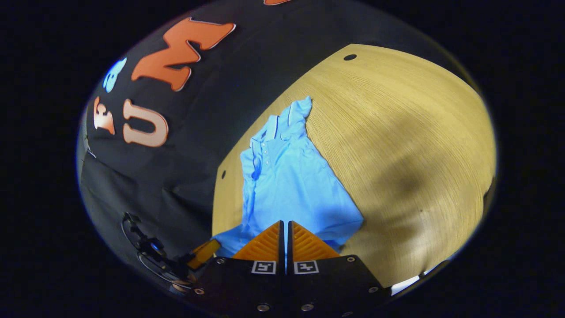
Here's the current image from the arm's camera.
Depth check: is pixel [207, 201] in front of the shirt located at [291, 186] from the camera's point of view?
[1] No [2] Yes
1

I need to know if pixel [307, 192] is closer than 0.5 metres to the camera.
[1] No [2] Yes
2

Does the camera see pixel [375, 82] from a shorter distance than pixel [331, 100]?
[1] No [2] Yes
2

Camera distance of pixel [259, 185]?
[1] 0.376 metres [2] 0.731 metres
1

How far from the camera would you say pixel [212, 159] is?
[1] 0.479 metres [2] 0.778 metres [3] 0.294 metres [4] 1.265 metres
2

